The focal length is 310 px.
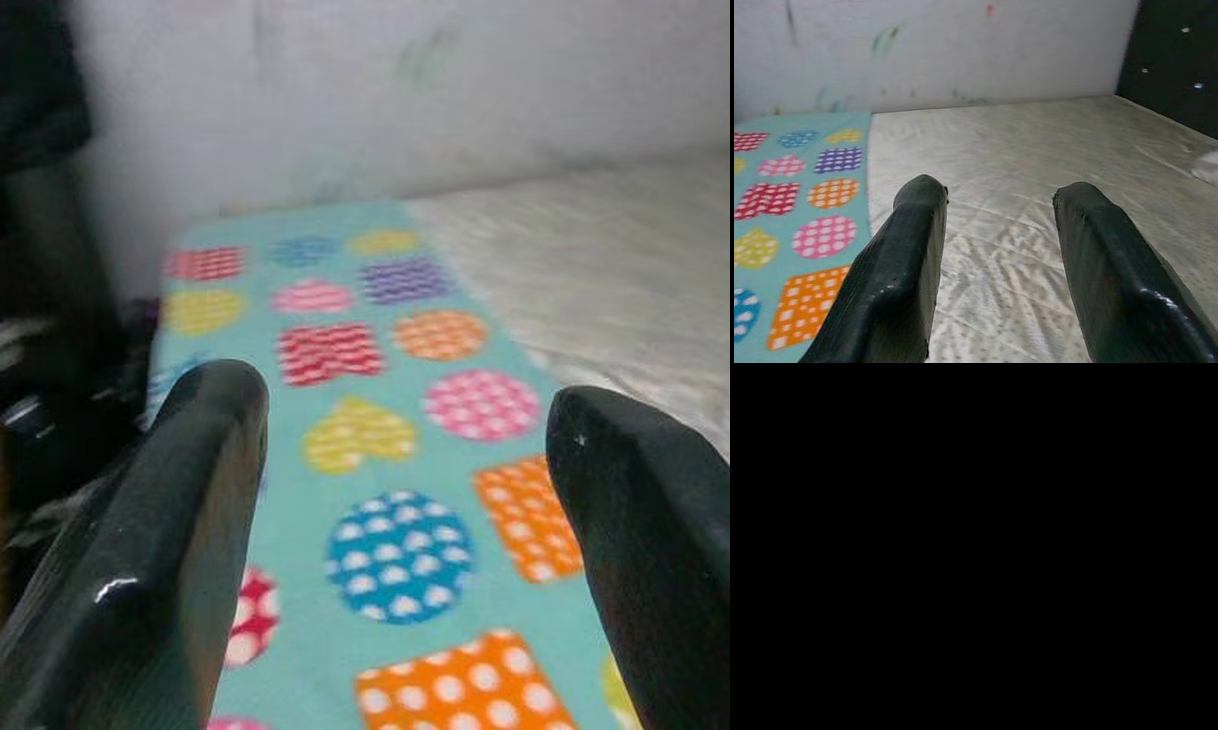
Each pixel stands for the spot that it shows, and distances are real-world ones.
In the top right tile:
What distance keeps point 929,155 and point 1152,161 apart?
2.373 feet

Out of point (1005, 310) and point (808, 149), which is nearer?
point (1005, 310)

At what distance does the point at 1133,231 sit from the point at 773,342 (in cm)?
59.2

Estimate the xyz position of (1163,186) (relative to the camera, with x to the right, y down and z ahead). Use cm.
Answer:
(53.6, 2.4, 88.4)

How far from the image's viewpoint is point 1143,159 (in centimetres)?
101.3

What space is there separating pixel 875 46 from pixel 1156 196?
109.4 cm

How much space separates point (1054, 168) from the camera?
0.944m

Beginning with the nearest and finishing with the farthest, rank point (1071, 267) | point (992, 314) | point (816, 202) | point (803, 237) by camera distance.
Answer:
1. point (1071, 267)
2. point (992, 314)
3. point (803, 237)
4. point (816, 202)

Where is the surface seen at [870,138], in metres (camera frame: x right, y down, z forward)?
(-0.363, -0.136, 1.070)

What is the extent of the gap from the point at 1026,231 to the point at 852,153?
1.991 ft

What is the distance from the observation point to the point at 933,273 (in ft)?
0.257

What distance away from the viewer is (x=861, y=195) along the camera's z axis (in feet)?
2.631

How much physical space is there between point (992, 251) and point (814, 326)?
34.5 centimetres

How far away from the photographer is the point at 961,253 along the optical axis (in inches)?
25.38

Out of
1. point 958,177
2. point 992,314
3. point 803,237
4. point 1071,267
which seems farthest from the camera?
point 958,177

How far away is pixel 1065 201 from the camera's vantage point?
0.309ft

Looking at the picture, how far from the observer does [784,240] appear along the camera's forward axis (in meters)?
0.663

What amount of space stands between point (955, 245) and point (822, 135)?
0.687 metres

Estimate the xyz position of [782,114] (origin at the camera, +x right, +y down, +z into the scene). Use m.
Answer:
(-0.748, -0.245, 1.196)

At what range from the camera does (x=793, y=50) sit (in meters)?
1.118

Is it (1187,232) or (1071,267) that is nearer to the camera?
(1071,267)

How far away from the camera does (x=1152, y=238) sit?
0.697m

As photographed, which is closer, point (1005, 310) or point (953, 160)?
point (1005, 310)
